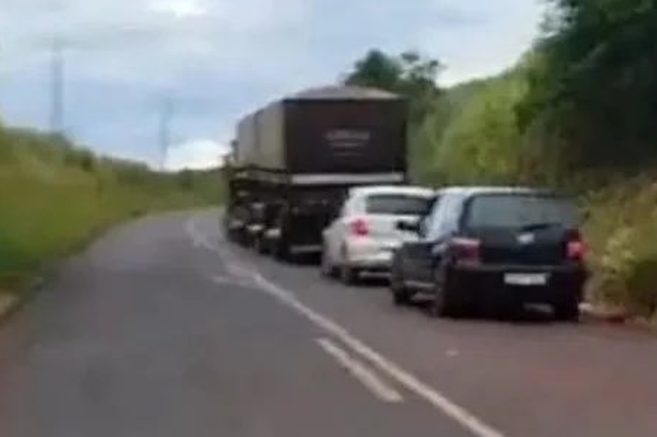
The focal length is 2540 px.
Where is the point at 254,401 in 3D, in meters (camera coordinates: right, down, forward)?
(-0.57, 1.39, 19.38)

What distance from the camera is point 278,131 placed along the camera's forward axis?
5073 centimetres

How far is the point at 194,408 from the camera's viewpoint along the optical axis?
18833 mm

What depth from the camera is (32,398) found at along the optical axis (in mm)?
20061

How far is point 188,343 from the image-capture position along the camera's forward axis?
85.8ft

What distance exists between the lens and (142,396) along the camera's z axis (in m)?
19.9

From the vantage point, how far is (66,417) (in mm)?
18370

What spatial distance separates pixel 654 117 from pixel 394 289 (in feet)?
32.1

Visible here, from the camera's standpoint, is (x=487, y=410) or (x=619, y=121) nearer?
(x=487, y=410)

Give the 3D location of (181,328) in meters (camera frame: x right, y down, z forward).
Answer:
(-1.66, 1.24, 28.68)

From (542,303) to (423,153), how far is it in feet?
124

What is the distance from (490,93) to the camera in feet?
193

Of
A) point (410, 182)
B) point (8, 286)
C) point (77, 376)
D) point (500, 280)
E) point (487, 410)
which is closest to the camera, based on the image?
point (487, 410)

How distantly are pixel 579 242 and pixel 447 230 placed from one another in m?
1.62

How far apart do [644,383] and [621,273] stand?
33.2 ft

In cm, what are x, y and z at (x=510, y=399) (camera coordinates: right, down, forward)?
(138, 138, 1932)

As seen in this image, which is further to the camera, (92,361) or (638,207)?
(638,207)

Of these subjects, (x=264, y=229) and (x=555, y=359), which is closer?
(x=555, y=359)

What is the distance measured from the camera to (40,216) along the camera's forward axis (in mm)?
71430

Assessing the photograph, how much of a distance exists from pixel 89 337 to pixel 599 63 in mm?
16924

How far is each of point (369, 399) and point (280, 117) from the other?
31.3 metres

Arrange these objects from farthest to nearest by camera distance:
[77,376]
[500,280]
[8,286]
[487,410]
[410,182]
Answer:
[410,182], [8,286], [500,280], [77,376], [487,410]

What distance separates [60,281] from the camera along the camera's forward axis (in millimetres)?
42435
